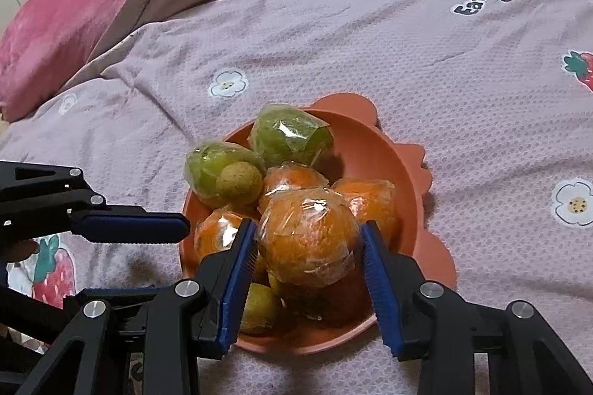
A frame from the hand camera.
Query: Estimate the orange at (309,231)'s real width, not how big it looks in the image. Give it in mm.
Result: It measures about 36 mm.
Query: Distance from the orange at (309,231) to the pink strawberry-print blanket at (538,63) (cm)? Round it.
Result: Around 23 cm, point to point.
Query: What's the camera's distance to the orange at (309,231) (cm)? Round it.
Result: Estimated at 10 cm.
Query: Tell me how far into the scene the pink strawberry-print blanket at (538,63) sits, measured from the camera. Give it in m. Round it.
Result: Somewhere near 0.20 m.
